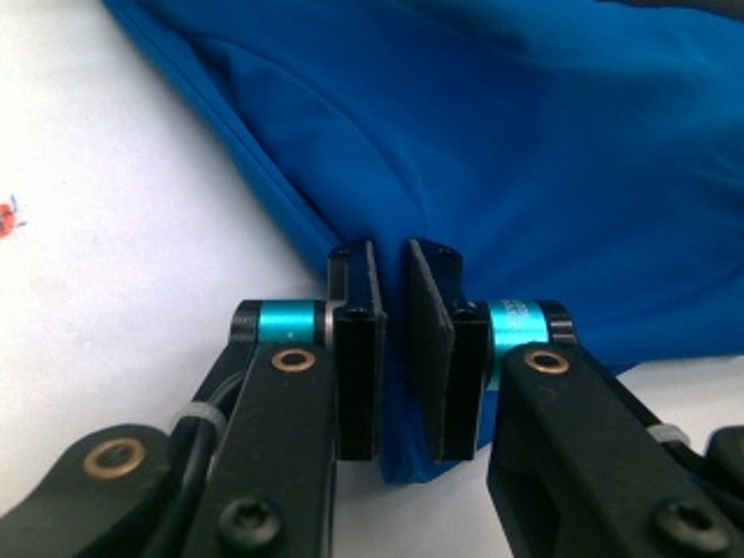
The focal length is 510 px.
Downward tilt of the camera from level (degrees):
55
